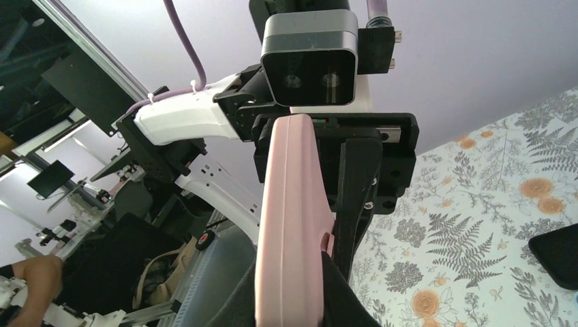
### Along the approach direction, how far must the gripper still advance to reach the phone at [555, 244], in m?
0.233 meters

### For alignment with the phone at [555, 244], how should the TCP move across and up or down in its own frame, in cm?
33.5 centimeters right and 18.1 centimeters down

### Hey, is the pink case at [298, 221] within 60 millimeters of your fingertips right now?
yes

